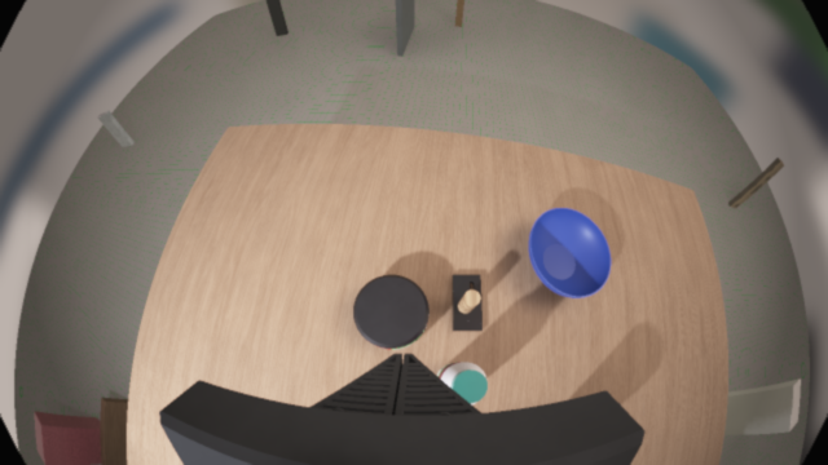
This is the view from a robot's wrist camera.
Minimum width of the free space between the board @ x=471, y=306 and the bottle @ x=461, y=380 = 38 millimeters
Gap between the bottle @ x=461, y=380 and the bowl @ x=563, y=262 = 129 millimeters
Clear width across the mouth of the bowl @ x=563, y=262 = 123 millimeters
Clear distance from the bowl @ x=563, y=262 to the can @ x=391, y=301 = 134 millimeters
